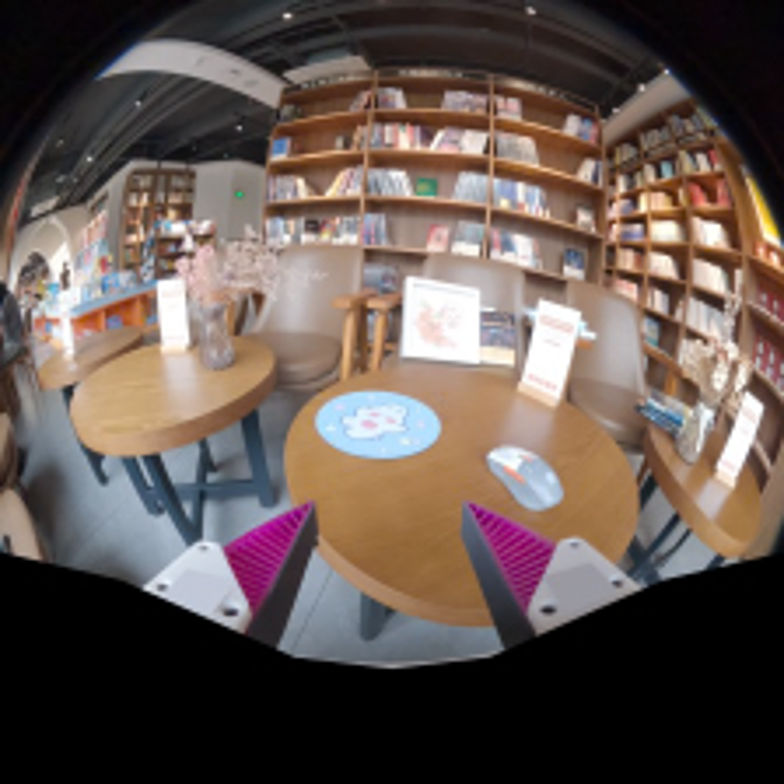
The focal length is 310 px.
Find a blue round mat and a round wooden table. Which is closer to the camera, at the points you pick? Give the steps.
Blue round mat: at (379, 425), depth ≈ 49.5 cm
Round wooden table: at (369, 526), depth ≈ 31.0 cm
Comparison: 31.0 < 49.5
Closer: round wooden table
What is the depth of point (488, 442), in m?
0.47
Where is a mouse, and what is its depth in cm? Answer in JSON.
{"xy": [526, 474], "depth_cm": 35.5}
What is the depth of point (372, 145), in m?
1.63
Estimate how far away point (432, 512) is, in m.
0.34
